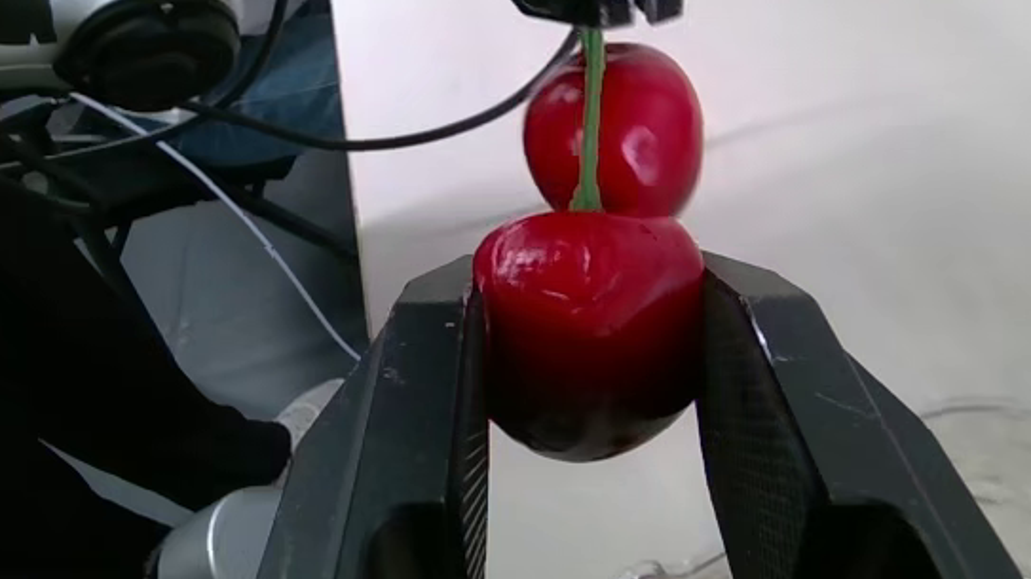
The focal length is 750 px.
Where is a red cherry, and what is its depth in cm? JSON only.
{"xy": [589, 293], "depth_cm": 8.1}
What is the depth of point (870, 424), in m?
0.06
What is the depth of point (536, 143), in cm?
10.6
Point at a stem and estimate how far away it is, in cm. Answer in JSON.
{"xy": [589, 150], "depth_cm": 10.0}
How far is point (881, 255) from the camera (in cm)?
27.6
